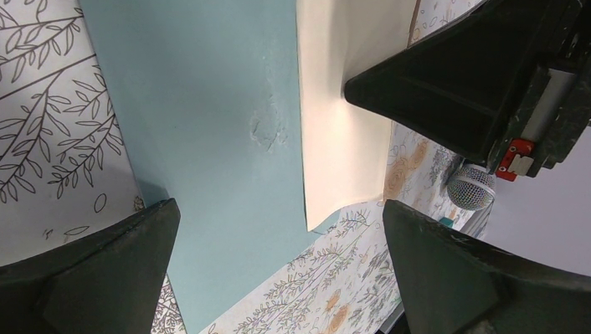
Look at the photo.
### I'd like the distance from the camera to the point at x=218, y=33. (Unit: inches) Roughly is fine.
roughly 5 inches

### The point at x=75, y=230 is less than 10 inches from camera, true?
yep

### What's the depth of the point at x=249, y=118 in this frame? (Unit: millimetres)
roughly 166 millimetres

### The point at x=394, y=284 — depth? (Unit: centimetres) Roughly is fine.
roughly 44 centimetres

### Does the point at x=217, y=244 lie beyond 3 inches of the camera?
yep

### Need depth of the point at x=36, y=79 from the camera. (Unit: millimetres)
roughly 100 millimetres

